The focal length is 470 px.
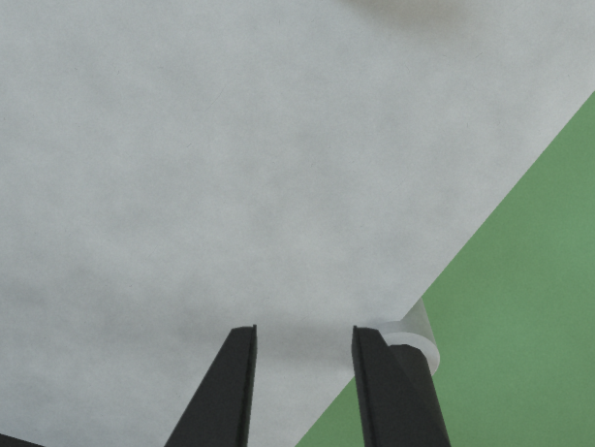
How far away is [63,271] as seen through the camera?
1.557 feet

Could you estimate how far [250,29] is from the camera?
351 mm

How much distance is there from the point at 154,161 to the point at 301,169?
5.10 inches

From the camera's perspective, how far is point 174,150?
1.324 ft

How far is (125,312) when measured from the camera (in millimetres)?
502

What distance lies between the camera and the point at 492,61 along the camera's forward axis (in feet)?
1.18

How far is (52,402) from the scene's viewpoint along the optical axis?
582 millimetres

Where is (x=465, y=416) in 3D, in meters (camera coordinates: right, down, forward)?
(0.669, 0.767, 1.846)

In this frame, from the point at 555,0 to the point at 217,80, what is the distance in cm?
25.7

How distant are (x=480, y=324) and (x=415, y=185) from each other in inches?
52.91

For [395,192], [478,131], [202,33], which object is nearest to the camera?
[202,33]

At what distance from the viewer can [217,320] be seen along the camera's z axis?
1.654 ft

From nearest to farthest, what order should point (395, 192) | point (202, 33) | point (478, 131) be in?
point (202, 33), point (478, 131), point (395, 192)

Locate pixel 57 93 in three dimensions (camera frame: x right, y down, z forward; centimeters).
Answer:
(-19.5, -10.6, 38.0)

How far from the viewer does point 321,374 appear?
0.54 meters

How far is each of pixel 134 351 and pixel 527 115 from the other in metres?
0.47

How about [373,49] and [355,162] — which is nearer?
[373,49]

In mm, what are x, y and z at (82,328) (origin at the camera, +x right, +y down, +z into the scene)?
(-237, 115, 515)

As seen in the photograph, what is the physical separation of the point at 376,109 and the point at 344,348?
0.27m

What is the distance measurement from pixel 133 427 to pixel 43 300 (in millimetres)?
219

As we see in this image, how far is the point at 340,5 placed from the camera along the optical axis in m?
0.34

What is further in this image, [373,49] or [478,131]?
[478,131]
